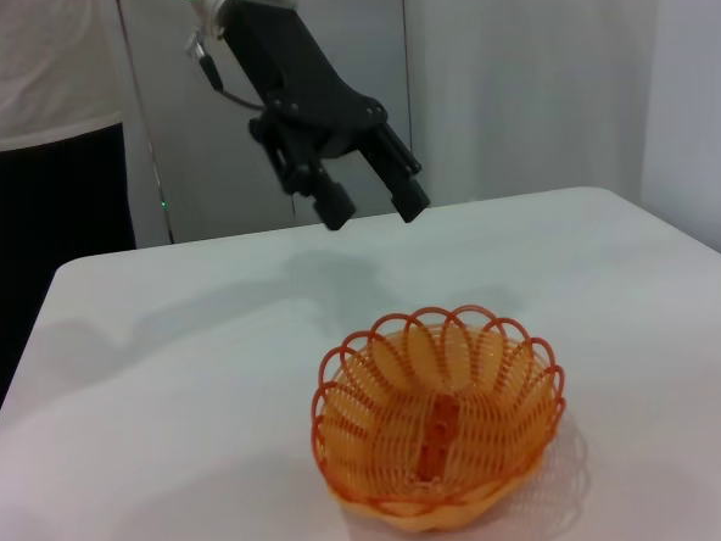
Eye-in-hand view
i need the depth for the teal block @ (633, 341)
not in view
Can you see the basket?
yes
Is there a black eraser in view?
no
